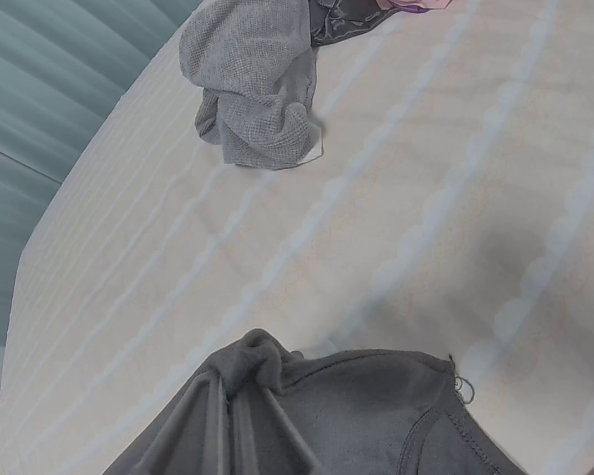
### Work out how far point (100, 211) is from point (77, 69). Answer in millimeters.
Estimated: 955 millimetres.

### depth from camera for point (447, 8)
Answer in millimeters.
It's roughly 244 millimetres from the lens.

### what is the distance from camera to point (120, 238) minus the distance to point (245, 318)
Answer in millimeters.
About 176 millimetres further away.

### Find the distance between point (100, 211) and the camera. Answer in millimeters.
Estimated at 507 millimetres.

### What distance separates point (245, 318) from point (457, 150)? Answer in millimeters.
roughly 208 millimetres

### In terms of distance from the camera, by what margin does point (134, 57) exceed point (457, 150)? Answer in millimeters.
Point (134, 57) is 820 millimetres farther back.

